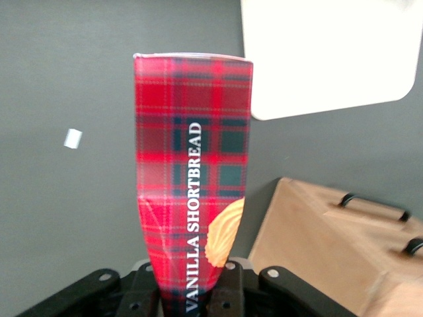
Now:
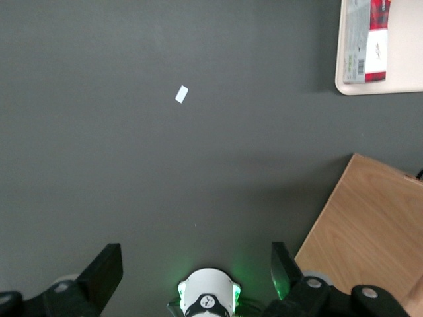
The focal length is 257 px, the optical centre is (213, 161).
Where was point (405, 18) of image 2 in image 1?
[311, 36]
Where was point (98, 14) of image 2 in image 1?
out of view
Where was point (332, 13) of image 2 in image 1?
[235, 32]
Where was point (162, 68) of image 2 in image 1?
[41, 110]
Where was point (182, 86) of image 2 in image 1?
[71, 130]
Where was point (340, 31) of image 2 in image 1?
[247, 52]
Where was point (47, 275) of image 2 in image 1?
out of view
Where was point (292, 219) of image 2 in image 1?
hidden
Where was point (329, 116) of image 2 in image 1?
[249, 143]
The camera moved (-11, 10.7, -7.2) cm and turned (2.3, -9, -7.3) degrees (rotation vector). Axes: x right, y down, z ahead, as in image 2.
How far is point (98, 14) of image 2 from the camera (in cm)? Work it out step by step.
Match in image 1: out of view, so can't triangulate
Estimated depth ≈ 56.0 cm
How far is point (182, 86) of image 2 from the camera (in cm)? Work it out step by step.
Match in image 1: (71, 130)
Lens distortion: small
Without the rotation = (71, 130) rotated by (-2.3, 9, 7.3) degrees = (124, 128)
Parallax in x = 124 − 182 = -58 px
Pixels from centre = 124 − 213 = -89 px
Depth = (focal length × move right − pixels from centre × move ahead) ÷ parallax = (257 × (-11) − (-89) × (-7.2)) ÷ (-58) = (-2827 − 640.8) ÷ (-58) = -3467.8 ÷ (-58) = 59.8 cm
